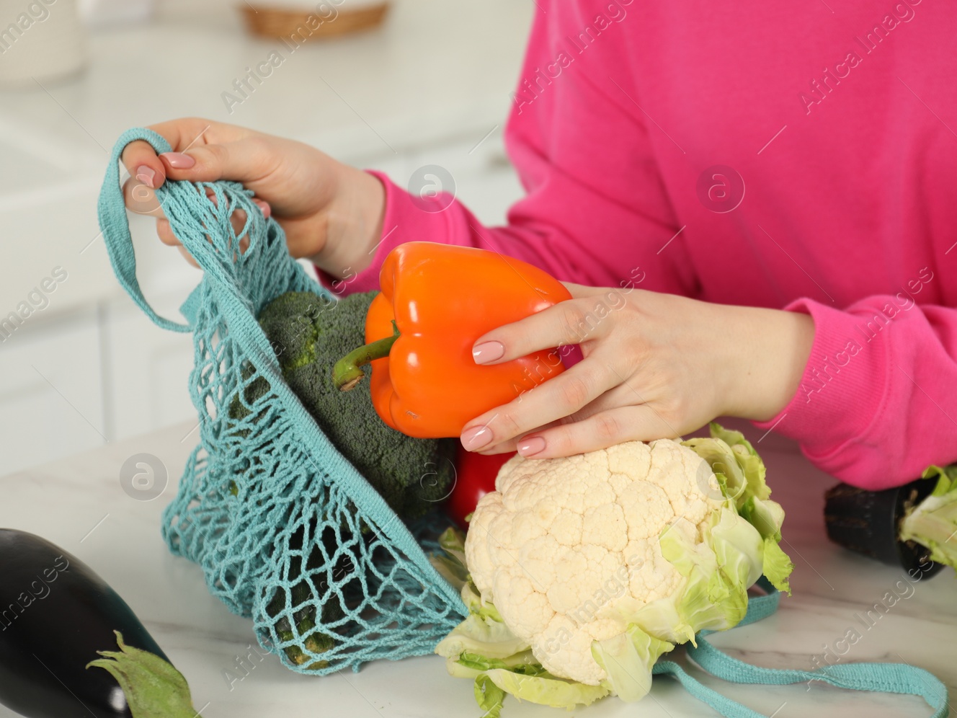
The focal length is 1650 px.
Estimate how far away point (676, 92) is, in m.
1.27
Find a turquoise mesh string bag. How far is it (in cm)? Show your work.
Location: (274, 456)
Opposite edges: (136, 129), (362, 664)
Span in the image = sqrt((362 - 136)**2 + (664 - 129)**2) = 581 px
Physical span ~ 35.0 cm
Depth = focal length * physical span / span in the image = 1650 * 35.0 / 581 = 99.4 cm
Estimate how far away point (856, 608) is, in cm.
104.9
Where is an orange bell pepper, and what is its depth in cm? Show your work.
Location: (447, 335)
Opposite edges: (374, 404), (528, 264)
Span in the image = sqrt((528 - 374)**2 + (404 - 264)**2) = 208 px
Physical span ~ 12.4 cm
Depth = focal length * physical span / span in the image = 1650 * 12.4 / 208 = 98.4 cm
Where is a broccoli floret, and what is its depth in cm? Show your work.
Location: (352, 409)
Opposite edges: (276, 298), (430, 508)
Span in the image = sqrt((430 - 276)**2 + (508 - 298)**2) = 260 px
Physical span ~ 15.9 cm
Depth = focal length * physical span / span in the image = 1650 * 15.9 / 260 = 100.9 cm
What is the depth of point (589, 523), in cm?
96.0
